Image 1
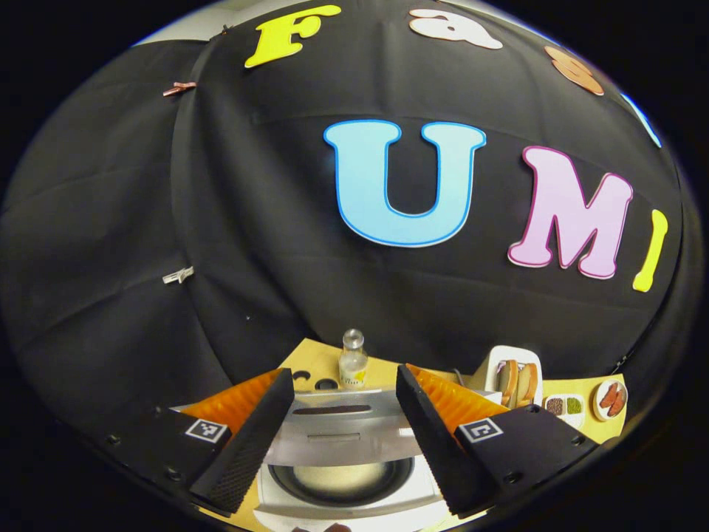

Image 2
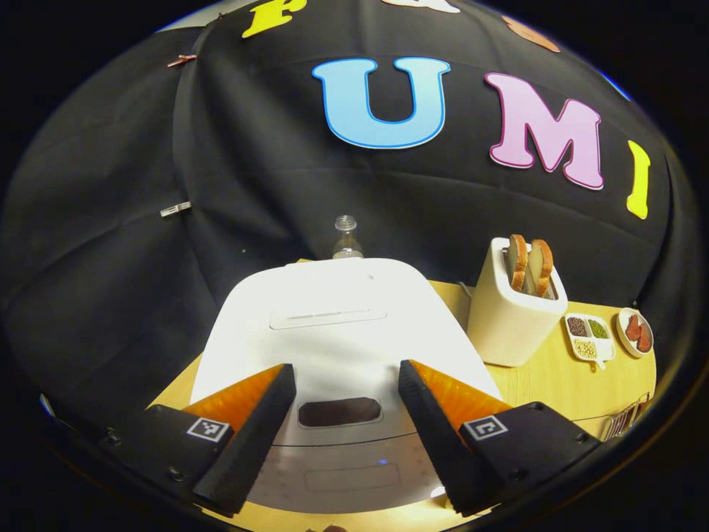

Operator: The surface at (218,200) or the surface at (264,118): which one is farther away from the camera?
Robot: The farther one is the surface at (218,200).
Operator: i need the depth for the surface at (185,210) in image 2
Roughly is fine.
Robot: 616 mm, roughly.
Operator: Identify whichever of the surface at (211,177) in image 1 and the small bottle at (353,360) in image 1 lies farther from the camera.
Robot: The farther one is the surface at (211,177) in image 1.
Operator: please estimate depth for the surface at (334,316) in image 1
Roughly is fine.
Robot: Maybe 599 mm.
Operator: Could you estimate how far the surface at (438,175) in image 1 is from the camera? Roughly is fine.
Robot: Estimated at 417 mm.
